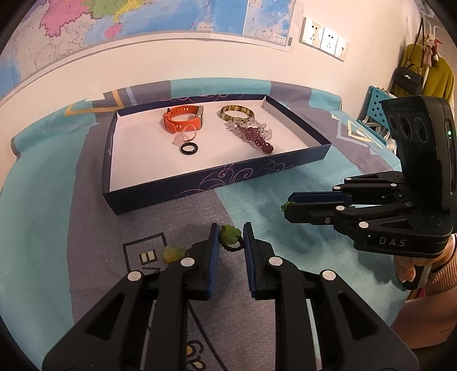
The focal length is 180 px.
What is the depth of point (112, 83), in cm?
25.2
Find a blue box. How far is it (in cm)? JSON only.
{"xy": [122, 199], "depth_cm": 13.2}
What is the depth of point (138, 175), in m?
0.177
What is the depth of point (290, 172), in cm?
21.7
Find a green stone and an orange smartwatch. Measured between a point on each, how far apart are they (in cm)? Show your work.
Green stone: at (229, 235), depth: about 12.1 cm
Orange smartwatch: at (172, 125), depth: about 22.6 cm
Offset in the image plane: about 14.2 cm
Depth offset = 22.6 - 12.1 = 10.5 cm
Distance = sqrt(offset in the image plane^2 + depth offset^2) = sqrt(14.2^2 + 10.5^2) = 17.7 cm
